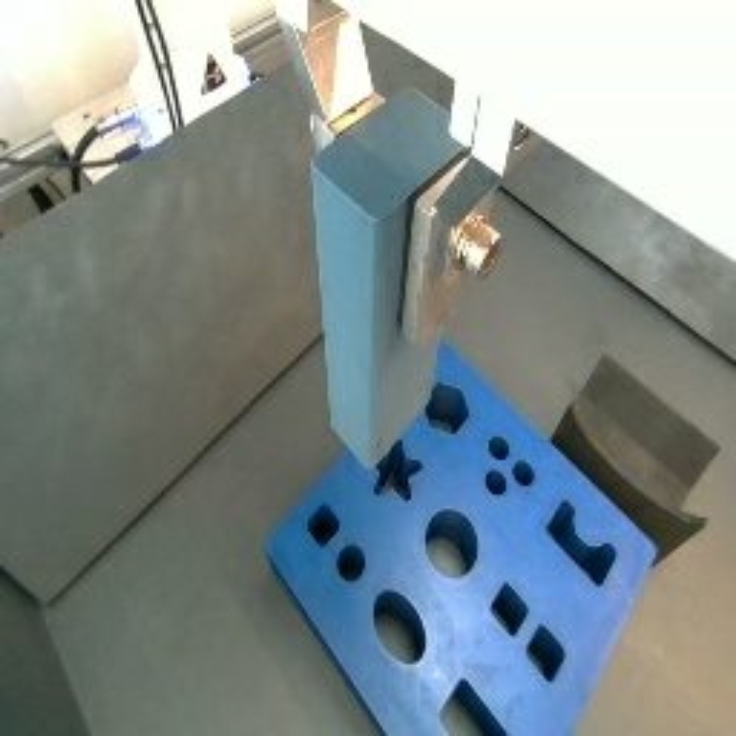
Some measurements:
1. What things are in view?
Gripper, rectangular block, board with cutouts, curved block, bin walls, cables
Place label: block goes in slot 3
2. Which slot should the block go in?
The block should go in slot 3.
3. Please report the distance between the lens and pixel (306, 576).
around 351 millimetres
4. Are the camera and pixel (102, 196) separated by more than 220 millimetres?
yes
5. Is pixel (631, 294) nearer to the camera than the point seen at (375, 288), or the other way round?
the point seen at (375, 288)
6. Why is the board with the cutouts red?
The board with the cutouts isn't red; it's blue.
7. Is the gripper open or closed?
It is closed on a block, with its fingers held apart by the block's width.
